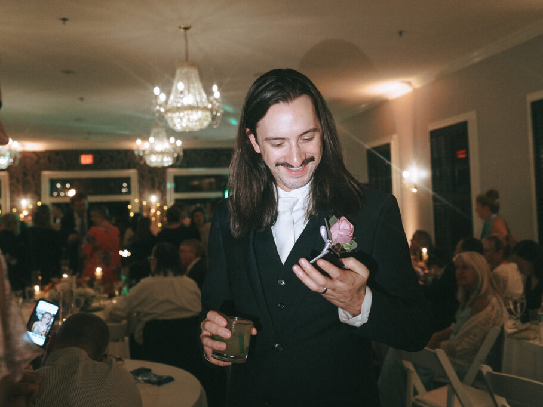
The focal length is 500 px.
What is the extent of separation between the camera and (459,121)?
7.41 meters

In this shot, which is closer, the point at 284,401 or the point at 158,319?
the point at 284,401

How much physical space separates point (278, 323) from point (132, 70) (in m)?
6.67

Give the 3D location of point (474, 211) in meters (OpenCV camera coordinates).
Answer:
(2.92, 0.12, 7.19)

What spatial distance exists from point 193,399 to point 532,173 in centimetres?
526

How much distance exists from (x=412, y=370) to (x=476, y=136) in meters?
4.78

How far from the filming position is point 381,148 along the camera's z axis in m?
10.2

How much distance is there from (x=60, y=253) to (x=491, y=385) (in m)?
5.01

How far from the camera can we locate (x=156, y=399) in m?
2.24

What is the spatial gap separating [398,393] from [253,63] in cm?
508

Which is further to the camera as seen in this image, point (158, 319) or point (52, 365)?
point (158, 319)

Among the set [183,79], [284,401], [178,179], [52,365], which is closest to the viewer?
[284,401]

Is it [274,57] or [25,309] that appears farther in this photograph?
[274,57]

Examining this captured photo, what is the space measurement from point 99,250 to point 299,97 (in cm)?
484

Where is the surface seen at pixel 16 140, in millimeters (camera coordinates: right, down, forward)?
(-6723, -1661, 13049)

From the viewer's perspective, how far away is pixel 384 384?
3.44 metres

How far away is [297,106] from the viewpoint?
4.20 feet

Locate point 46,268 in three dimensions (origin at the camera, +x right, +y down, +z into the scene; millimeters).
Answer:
(-2614, 752, 5750)

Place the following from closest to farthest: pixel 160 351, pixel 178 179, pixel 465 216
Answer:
1. pixel 160 351
2. pixel 465 216
3. pixel 178 179

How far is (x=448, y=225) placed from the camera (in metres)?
7.91

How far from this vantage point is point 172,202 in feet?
49.5

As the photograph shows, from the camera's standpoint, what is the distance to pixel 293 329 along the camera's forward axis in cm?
126

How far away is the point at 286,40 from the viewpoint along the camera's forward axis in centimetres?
608
